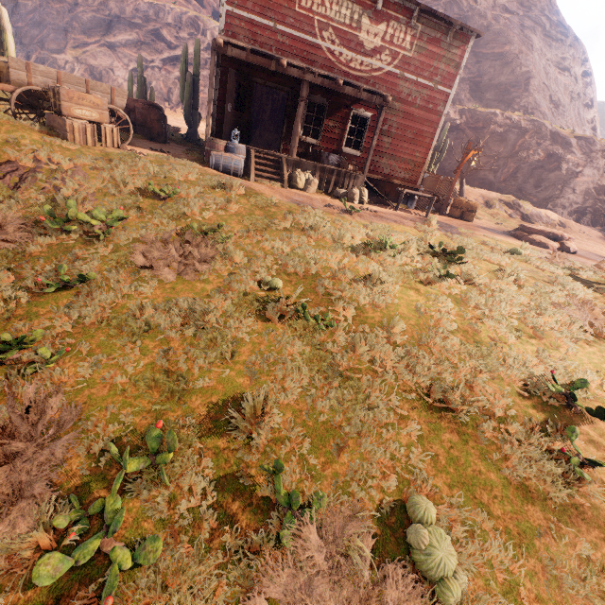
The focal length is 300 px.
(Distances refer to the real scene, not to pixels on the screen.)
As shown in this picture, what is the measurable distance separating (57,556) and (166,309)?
2.93 meters

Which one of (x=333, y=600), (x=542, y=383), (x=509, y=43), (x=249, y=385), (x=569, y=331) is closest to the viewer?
(x=333, y=600)

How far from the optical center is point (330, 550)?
2387mm

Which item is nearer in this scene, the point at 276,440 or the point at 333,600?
the point at 333,600

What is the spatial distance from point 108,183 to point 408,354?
7.21m

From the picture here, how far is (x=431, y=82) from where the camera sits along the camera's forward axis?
1309 cm

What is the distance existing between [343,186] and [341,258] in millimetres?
7140

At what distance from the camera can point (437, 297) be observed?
6031 mm

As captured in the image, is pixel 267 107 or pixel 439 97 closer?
pixel 439 97

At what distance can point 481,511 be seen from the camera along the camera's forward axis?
10.2 ft

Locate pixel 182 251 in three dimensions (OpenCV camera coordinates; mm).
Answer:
(-2128, -900, 5383)

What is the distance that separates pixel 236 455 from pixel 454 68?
16942mm

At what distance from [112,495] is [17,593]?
77 cm

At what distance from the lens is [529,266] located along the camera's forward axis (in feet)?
28.8

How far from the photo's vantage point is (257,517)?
106 inches

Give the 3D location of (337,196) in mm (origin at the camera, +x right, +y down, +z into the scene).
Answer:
(1348, -4156, 11820)

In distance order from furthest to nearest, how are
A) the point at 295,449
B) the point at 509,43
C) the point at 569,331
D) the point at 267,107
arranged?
the point at 509,43 → the point at 267,107 → the point at 569,331 → the point at 295,449

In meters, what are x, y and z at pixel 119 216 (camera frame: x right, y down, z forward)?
(-3.60, -1.70, 5.96)

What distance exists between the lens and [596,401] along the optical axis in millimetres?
4727

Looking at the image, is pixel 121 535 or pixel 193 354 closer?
pixel 121 535

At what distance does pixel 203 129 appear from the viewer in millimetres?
29453

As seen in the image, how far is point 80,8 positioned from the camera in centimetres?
3412

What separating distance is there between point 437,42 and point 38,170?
48.9 feet
